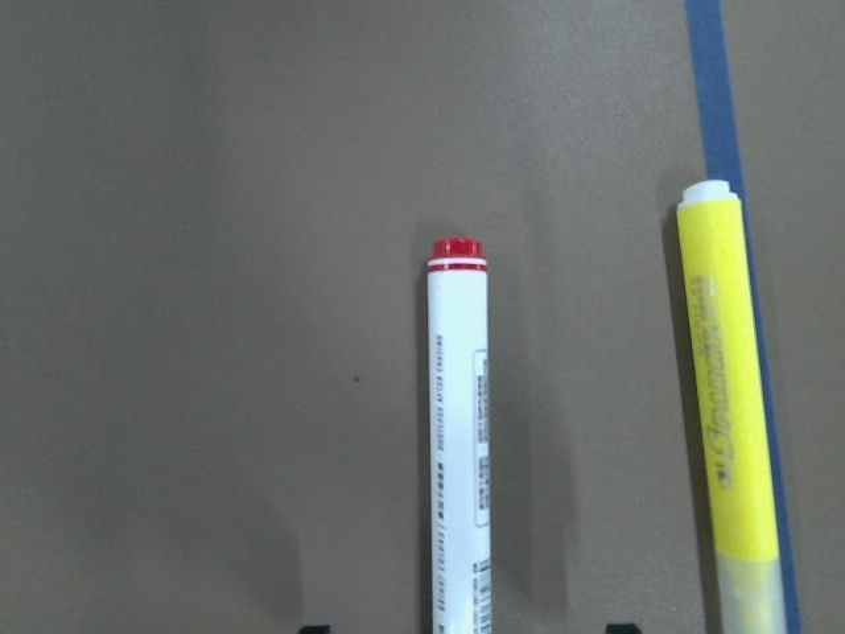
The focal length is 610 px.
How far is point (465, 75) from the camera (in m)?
0.171
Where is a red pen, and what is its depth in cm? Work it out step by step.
Position in the image: (458, 437)
Endpoints: (429, 436), (488, 435)
Span in the image = sqrt((488 - 429)^2 + (436 - 435)^2) = 59 px
Real span: about 1.5 cm
Distance from the camera = focal length * real span / span in the image = 610 * 1.5 / 59 = 15.5 cm
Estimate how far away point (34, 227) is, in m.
0.170
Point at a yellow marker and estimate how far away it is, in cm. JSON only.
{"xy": [730, 408], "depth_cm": 15.3}
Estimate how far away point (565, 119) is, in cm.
17.0
